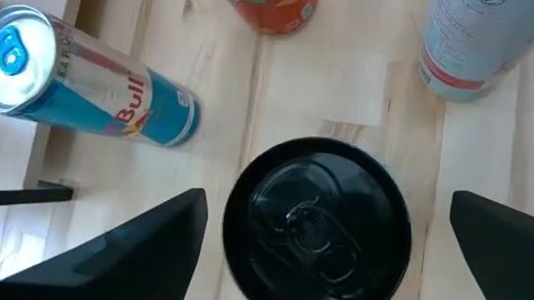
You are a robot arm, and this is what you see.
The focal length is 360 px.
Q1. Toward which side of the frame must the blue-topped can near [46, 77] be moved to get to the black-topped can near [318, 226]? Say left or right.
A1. right

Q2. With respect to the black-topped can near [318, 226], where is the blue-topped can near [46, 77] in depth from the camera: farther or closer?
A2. farther

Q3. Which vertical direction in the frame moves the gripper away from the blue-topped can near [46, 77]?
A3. down

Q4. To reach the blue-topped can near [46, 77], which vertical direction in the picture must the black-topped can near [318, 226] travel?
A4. up

